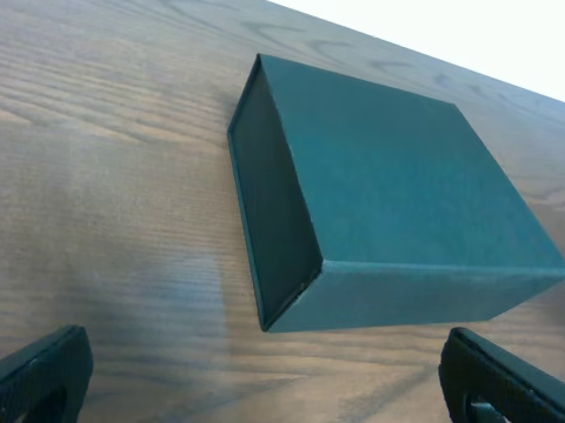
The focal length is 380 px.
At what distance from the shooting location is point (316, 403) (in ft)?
0.736

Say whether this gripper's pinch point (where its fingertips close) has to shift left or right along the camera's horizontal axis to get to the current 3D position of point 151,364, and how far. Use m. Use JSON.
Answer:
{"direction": "left", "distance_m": 0.064}

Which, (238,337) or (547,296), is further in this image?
(547,296)

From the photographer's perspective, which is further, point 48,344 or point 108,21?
point 108,21

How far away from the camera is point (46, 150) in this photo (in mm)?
252

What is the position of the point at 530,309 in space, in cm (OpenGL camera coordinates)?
(22.9, -9.1, -36.2)

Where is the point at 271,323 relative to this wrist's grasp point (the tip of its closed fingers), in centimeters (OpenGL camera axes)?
(-0.1, -3.3, -13.4)

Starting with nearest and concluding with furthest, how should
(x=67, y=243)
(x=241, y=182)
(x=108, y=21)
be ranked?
(x=67, y=243), (x=241, y=182), (x=108, y=21)

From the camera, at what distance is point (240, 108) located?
1.020 feet

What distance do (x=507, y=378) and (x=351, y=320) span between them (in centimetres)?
18.4

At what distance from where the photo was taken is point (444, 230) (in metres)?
0.236

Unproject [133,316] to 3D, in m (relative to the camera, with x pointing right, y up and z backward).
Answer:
(-0.084, -0.059, -0.211)

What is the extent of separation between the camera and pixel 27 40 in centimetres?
31.0

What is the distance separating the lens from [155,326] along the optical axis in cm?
21.3

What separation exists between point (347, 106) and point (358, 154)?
0.051m

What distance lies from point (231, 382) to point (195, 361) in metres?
0.023

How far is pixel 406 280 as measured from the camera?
0.211 metres

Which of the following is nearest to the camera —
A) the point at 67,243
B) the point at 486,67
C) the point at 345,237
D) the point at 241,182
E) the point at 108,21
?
the point at 345,237

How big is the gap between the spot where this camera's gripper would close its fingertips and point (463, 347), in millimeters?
47

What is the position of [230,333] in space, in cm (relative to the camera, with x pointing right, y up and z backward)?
(-3.2, -7.3, -22.9)

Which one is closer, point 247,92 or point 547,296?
point 247,92

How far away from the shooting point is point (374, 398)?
0.242m

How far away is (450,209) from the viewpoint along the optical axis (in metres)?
0.252

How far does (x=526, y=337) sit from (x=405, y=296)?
0.179 m

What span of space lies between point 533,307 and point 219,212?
0.308 metres

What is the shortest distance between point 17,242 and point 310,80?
22.0 cm

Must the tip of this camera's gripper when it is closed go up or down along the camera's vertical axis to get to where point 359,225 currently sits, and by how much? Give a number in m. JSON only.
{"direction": "up", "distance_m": 0.027}
